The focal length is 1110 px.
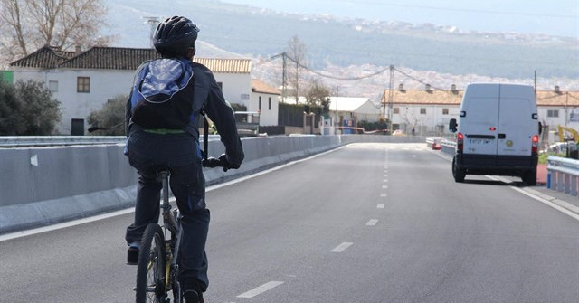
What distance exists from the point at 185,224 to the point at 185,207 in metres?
0.11

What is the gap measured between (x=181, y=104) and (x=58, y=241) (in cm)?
645

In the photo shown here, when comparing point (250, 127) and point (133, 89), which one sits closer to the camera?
point (133, 89)

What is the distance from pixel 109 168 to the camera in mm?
16938

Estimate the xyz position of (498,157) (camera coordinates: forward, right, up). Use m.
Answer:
(28.56, 5.36, -0.16)

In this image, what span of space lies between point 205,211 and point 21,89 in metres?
59.4

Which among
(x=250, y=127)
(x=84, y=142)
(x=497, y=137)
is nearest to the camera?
(x=497, y=137)

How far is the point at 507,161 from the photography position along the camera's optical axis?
93.6ft

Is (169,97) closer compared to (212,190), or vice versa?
(169,97)

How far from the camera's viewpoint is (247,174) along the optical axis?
29.4m

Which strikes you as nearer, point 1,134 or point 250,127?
point 1,134

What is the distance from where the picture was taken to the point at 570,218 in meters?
18.2

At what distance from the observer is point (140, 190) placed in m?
6.28

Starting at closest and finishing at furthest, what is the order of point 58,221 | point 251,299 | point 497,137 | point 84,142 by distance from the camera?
point 251,299 < point 58,221 < point 497,137 < point 84,142

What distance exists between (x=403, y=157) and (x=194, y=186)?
1837 inches

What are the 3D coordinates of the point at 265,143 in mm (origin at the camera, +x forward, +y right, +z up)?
(34781, -751, 255)

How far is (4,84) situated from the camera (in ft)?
197

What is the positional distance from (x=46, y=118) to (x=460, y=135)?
40.1 metres

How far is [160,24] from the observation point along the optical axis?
6258 millimetres

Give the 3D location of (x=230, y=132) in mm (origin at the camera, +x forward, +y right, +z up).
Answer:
(6266, -334, 107)

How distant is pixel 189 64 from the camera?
6.11m

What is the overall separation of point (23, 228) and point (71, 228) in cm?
68

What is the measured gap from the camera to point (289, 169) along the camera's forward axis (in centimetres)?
3347
